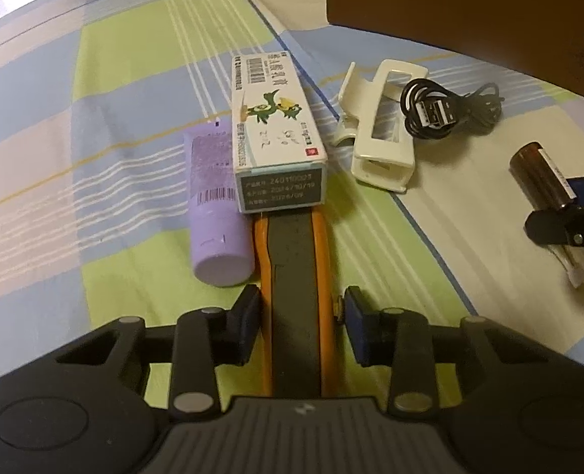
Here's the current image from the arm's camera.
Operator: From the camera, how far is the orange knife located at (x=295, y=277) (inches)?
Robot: 6.0in
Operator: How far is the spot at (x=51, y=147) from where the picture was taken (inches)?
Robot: 9.0in
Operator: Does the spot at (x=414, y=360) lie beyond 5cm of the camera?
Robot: yes
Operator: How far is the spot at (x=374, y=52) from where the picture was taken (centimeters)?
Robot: 25.6cm
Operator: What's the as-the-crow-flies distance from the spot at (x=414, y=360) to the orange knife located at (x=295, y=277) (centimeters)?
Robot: 8.0cm
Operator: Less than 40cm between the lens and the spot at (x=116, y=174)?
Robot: yes
